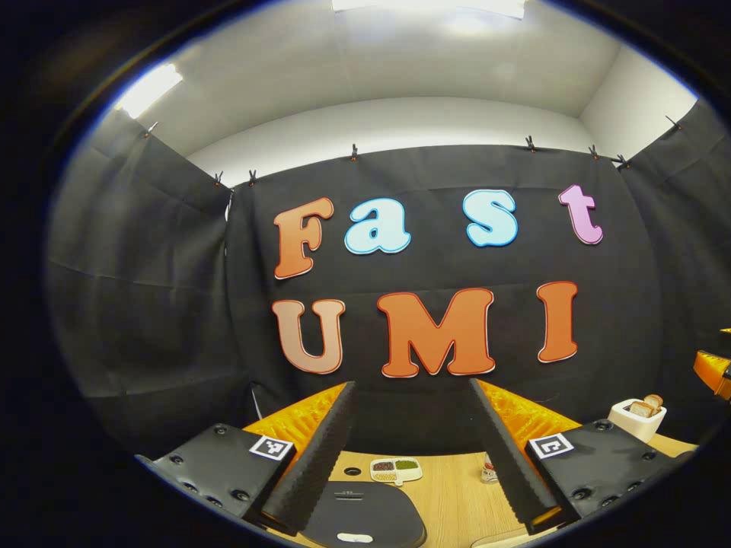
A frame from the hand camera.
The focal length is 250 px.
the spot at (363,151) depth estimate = 1.095 meters
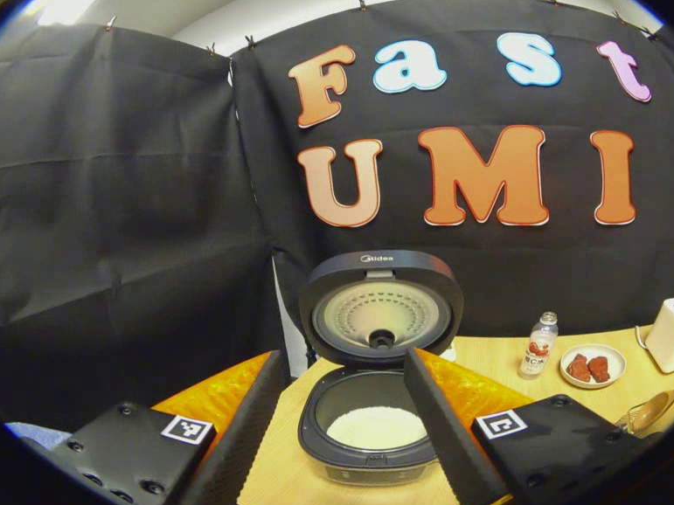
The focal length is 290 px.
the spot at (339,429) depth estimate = 0.396 meters
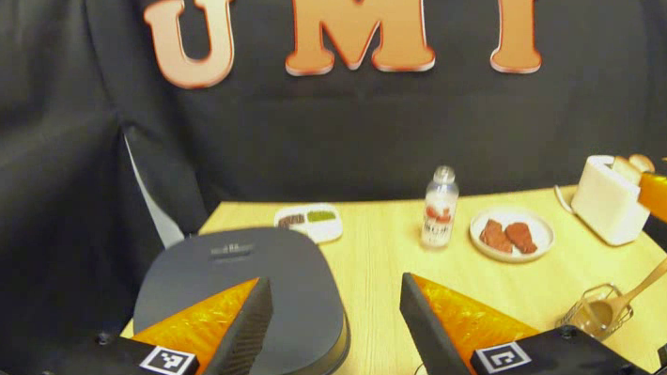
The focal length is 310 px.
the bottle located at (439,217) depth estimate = 0.547 meters
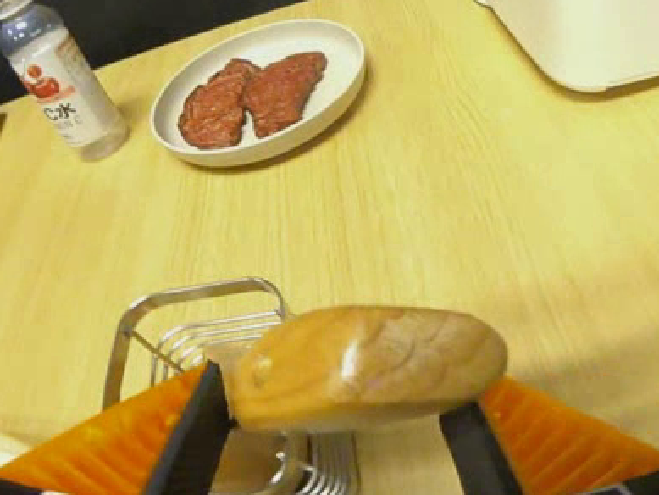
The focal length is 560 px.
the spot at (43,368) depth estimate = 0.344 meters
